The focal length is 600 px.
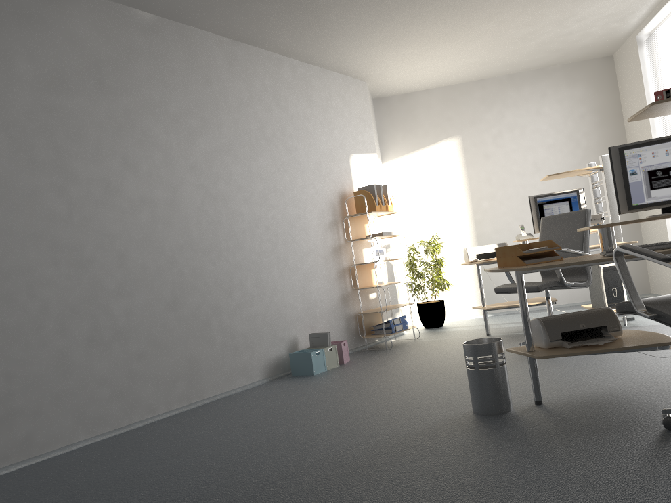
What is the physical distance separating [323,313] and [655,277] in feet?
13.4

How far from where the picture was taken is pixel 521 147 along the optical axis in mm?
7555

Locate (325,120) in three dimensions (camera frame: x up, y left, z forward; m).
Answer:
(1.37, 0.11, 6.28)

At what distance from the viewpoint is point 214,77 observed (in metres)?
5.05

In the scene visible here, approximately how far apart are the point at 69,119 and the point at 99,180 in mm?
429

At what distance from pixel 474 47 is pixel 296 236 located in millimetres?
2862

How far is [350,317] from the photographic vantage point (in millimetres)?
6172

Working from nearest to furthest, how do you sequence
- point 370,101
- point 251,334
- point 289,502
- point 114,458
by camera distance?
point 289,502 → point 114,458 → point 251,334 → point 370,101

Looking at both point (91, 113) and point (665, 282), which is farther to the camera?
point (665, 282)

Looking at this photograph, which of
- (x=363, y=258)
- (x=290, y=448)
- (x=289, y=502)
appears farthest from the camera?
(x=363, y=258)

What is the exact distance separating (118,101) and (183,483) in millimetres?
2745

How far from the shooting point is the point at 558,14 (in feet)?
19.0

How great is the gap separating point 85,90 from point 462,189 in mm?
4905

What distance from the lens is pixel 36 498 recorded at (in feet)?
9.10

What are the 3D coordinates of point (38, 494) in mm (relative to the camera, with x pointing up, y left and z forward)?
(-1146, 1398, 2831)

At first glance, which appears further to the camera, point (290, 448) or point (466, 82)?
point (466, 82)

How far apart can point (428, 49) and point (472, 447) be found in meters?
4.70

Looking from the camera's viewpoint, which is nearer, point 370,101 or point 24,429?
point 24,429

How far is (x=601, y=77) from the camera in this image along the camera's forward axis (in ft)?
24.3

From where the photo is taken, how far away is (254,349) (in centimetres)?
500

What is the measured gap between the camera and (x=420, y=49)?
20.4 feet

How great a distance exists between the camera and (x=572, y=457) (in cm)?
234

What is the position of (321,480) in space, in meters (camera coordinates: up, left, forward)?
(-0.94, 0.06, 2.48)
